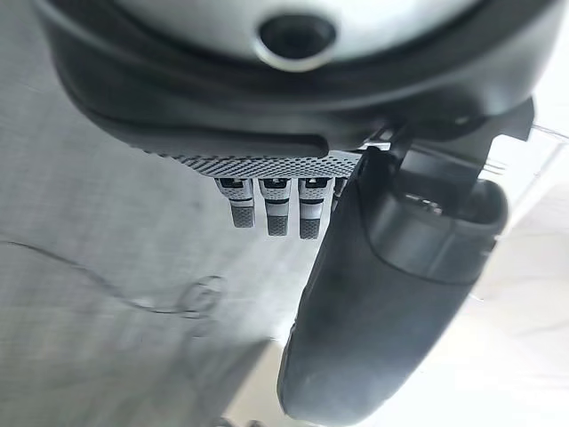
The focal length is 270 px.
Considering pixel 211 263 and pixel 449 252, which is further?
pixel 211 263

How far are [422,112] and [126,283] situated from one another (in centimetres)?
100.4

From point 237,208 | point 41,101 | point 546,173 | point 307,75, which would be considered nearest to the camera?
point 307,75

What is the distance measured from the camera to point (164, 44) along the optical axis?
0.047m

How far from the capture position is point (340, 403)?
0.240 feet

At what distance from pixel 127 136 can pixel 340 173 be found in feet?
0.222

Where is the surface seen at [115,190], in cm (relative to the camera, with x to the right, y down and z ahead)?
(-46.0, -8.6, 68.5)

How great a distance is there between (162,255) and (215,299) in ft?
1.540

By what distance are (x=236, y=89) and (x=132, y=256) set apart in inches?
36.09

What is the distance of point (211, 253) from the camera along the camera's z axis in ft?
3.537

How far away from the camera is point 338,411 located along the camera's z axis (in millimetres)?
75

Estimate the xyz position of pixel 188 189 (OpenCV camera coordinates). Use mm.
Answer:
(-334, -107, 836)

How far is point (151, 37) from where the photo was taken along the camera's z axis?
0.046 m

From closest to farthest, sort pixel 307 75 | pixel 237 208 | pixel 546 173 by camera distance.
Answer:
1. pixel 307 75
2. pixel 237 208
3. pixel 546 173

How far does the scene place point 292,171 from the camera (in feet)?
0.323

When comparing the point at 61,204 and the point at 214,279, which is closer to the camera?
the point at 61,204

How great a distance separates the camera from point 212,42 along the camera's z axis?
46mm

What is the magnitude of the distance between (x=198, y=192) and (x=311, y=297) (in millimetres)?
871

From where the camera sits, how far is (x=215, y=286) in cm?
123.0

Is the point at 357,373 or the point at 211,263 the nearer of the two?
the point at 357,373

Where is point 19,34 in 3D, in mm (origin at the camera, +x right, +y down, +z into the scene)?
(-466, -319, 435)

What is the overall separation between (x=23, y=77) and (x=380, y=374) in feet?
2.340

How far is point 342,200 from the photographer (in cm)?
5.9
